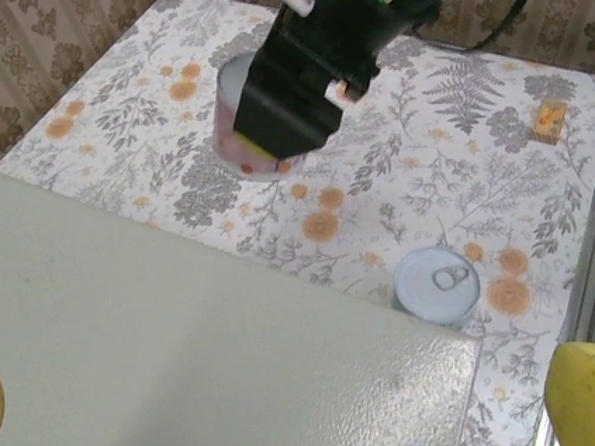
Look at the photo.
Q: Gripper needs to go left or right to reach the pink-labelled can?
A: left
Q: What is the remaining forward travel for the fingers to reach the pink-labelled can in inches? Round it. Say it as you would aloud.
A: eleven inches
